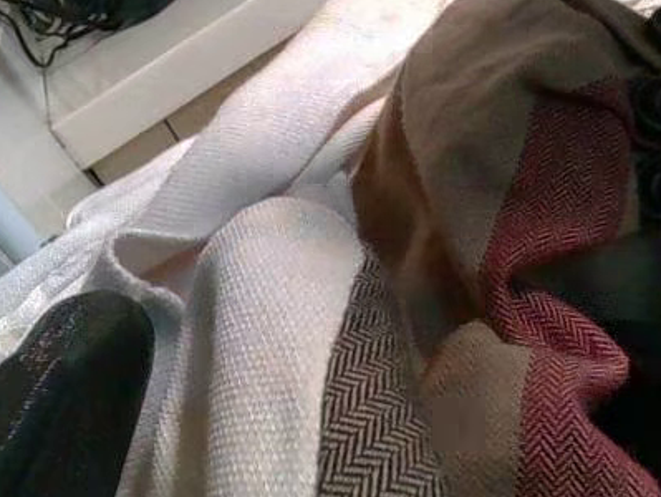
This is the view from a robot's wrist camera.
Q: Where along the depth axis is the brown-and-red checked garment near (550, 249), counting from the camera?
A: 3.5 in.
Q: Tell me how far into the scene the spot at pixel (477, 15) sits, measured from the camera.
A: 4.1 in.
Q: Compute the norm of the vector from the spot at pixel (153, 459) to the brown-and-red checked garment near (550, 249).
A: 2.3 in.
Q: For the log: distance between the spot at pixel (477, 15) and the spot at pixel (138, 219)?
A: 2.5 in.
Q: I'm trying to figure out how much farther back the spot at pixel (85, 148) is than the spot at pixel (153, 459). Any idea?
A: 13.5 in.
